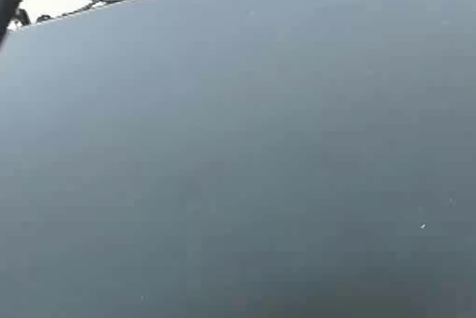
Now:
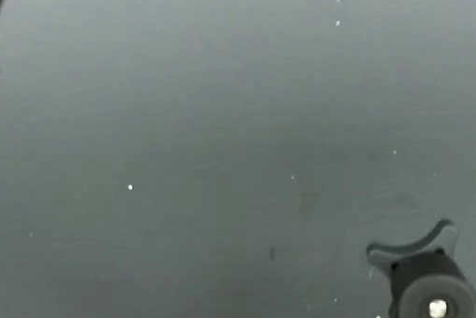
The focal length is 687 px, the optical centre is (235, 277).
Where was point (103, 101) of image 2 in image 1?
[258, 317]
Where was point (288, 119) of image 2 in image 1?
[401, 299]
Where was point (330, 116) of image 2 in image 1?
[433, 290]
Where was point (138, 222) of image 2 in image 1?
out of view
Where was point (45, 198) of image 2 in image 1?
out of view
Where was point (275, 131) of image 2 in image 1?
[393, 309]
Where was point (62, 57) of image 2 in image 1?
[222, 294]
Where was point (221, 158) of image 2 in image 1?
out of view
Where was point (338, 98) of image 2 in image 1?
[436, 276]
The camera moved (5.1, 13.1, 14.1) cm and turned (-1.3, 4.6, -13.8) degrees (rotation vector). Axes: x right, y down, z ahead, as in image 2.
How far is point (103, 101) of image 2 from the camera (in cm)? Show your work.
Same point in image 1: (258, 317)
Lens distortion: small
Without the rotation = (258, 317) rotated by (1.3, -4.6, 13.8) degrees = (195, 299)
Disparity in y = 299 - 101 = 198 px
Pixels from centre = 299 - 277 = 22 px
Depth = (focal length * move down - pixels from centre * move ahead) / disparity = (687 * 13.1 - 22 * 14.1) / 198 = (8999.7 - 310.2) / 198 = 8689.5 / 198 = 43.9 cm
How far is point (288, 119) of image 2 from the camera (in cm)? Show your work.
Same point in image 1: (401, 299)
Lens distortion: small
Without the rotation = (401, 299) rotated by (1.3, -4.6, 13.8) degrees = (336, 315)
Disparity in y = 315 - 119 = 196 px
Pixels from centre = 315 - 277 = 38 px
Depth = (focal length * move down - pixels from centre * move ahead) / disparity = (687 * 13.1 - 38 * 14.1) / 196 = (8999.7 - 535.8) / 196 = 8463.9 / 196 = 43.2 cm
